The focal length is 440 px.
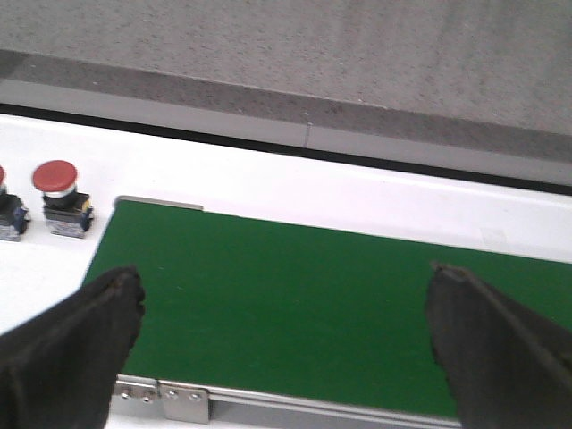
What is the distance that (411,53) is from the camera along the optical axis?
583 mm

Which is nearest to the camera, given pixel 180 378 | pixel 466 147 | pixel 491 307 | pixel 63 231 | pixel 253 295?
pixel 491 307

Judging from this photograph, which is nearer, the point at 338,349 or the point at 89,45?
the point at 338,349

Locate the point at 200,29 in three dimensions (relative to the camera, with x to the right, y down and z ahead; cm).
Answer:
(-10.9, -20.9, 55.9)

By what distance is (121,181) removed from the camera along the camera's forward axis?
1.635 ft

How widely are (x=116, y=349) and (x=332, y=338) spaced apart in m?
0.259

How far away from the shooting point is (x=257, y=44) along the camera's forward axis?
0.552 meters

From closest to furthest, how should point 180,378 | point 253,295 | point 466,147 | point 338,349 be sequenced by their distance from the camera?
point 180,378 < point 338,349 < point 253,295 < point 466,147

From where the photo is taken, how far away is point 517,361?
0.073 meters

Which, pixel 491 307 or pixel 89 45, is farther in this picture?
pixel 89 45

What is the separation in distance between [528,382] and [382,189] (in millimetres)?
477

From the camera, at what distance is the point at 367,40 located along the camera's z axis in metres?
0.594

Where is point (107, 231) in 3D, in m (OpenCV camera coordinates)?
(-0.152, 0.031, 0.373)

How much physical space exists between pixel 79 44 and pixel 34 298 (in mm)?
287

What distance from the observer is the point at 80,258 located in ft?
1.406

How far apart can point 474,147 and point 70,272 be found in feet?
1.518

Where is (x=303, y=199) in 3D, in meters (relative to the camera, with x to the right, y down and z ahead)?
(0.020, 0.006, 0.512)

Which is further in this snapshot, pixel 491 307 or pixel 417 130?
pixel 417 130

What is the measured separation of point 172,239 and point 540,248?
406mm

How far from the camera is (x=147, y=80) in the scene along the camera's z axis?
0.495 meters

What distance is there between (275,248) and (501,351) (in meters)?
0.306

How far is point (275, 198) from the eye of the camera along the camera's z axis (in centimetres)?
50.8

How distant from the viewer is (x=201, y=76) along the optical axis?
1.610ft
